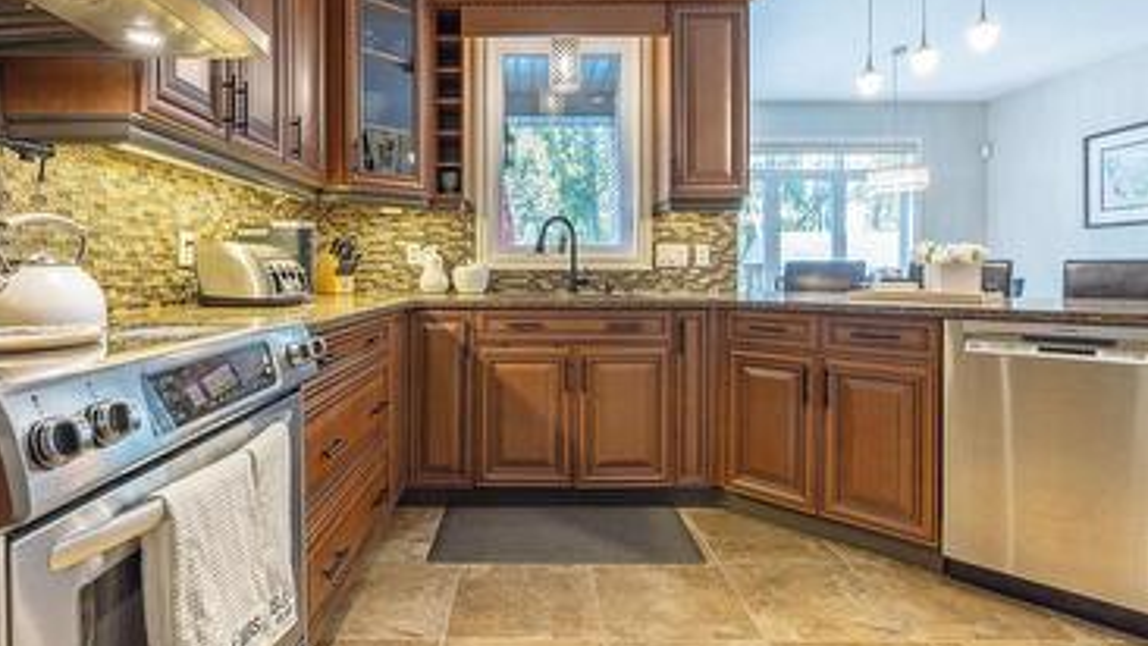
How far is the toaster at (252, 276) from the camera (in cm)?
219.5
